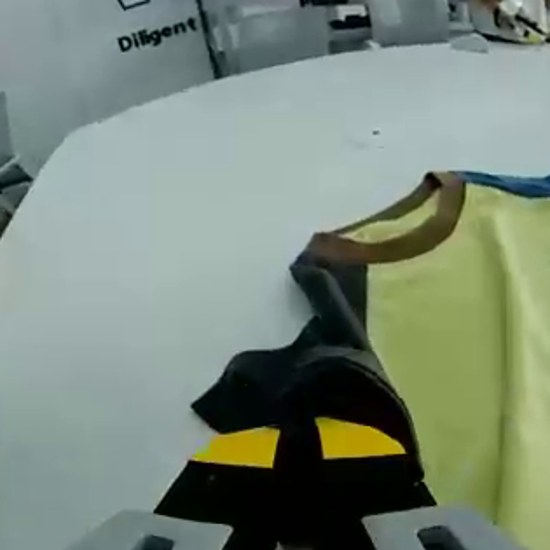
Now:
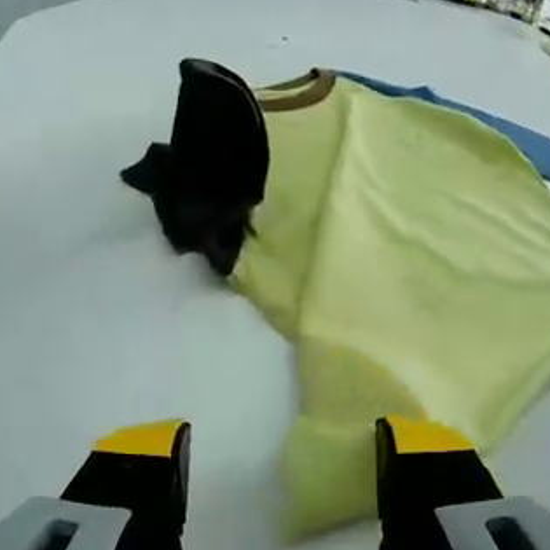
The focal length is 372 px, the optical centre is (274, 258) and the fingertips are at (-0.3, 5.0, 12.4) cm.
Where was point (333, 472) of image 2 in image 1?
out of view
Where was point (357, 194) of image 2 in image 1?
[543, 401]
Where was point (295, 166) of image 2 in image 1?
[448, 364]
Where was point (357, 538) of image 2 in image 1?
out of view
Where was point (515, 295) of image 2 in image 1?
out of view
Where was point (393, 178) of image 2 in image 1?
out of view
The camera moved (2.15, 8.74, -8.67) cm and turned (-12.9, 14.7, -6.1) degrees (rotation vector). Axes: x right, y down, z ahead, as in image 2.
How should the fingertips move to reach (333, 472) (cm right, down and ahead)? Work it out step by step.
Match in image 1: out of view, so can't triangulate
Depth: about 14.4 cm
Right of the camera: about 2.6 cm
Down from the camera: about 9.5 cm
From the fingertips = (right, down, depth) - fingertips = (2.6, 9.5, 14.4) - (-0.3, 5.0, 12.4) = (2.9, 4.5, 2.0) cm
Is that point where the fingertips would close? no
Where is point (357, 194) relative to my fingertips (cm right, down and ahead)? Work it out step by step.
Match in image 1: (543, 401)
Lens distortion: too large to triangulate
Depth: about 25.3 cm
Right of the camera: about 5.8 cm
Down from the camera: about -4.4 cm
From the fingertips = (right, down, depth) - fingertips = (5.8, -4.4, 25.3) - (-0.3, 5.0, 12.4) = (6.1, -9.4, 12.9) cm
Is that point where the fingertips would close? no
